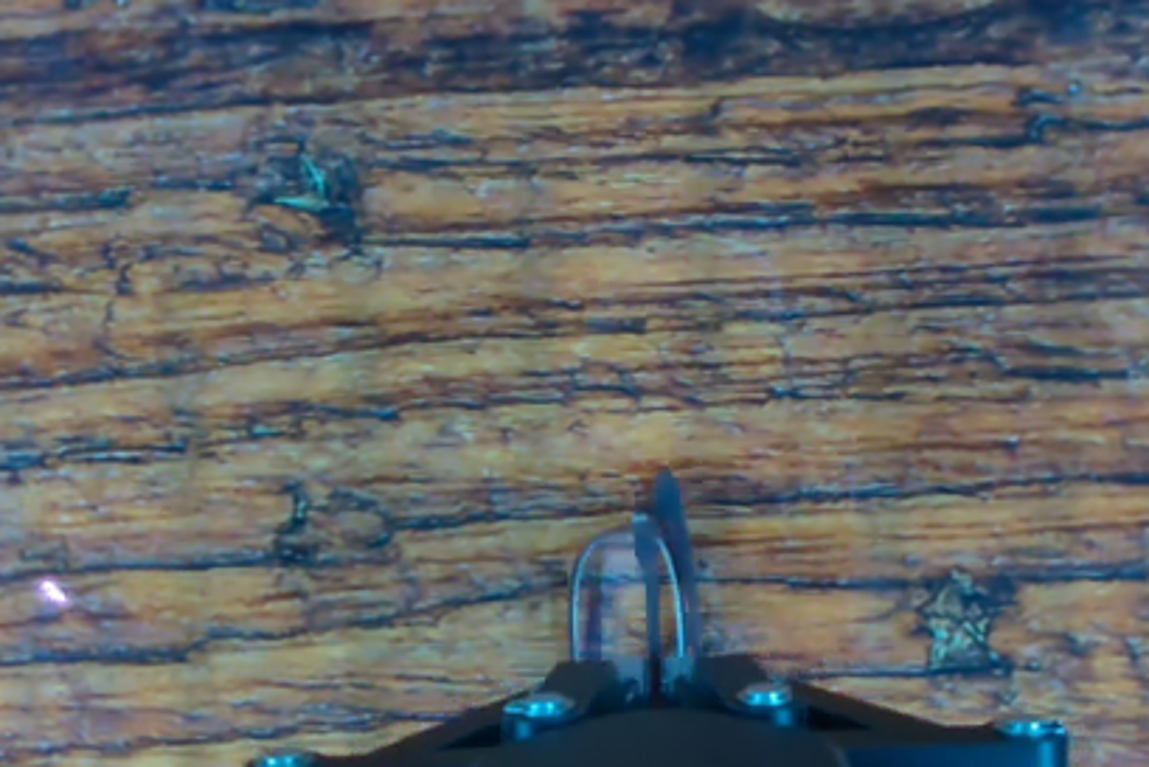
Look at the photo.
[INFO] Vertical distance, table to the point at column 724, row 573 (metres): 0.000
